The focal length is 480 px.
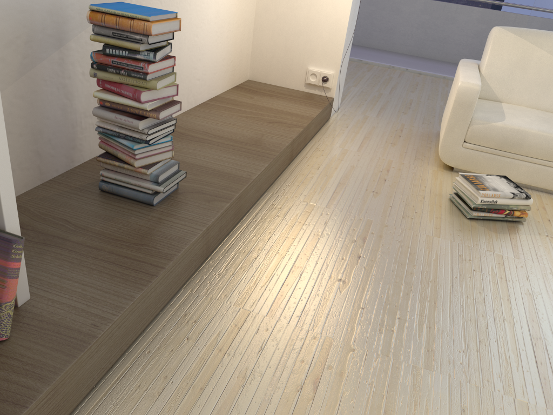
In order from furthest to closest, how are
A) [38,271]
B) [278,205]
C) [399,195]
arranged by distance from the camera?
[399,195] → [278,205] → [38,271]

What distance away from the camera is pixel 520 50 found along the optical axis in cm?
320

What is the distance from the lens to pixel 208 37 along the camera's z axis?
296 centimetres

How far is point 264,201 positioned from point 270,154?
0.91 ft

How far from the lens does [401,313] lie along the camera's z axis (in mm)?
1743

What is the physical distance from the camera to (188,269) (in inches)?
67.4

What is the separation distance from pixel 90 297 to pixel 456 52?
21.4ft

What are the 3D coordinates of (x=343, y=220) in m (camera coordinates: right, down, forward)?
(0.32, 0.06, 2.30)

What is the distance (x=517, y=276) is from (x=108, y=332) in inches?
66.2

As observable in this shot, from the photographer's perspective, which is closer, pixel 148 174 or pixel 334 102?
pixel 148 174

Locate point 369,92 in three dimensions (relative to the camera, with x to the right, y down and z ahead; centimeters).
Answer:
(91, -112, 466)

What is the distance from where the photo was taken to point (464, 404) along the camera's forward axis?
1.41 meters

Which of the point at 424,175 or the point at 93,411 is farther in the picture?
the point at 424,175

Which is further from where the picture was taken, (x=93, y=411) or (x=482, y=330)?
(x=482, y=330)

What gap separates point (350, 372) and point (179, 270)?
2.14 ft

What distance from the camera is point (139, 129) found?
1744mm

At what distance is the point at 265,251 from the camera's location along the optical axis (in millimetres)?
1983

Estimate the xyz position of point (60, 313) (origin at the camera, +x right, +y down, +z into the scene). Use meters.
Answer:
(-0.59, 0.29, 1.30)

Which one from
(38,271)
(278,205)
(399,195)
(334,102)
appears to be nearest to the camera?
(38,271)

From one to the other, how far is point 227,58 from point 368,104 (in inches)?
59.1

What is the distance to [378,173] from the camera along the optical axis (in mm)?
2878

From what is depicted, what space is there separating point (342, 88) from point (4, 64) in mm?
2776

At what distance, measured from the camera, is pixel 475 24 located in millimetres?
6409
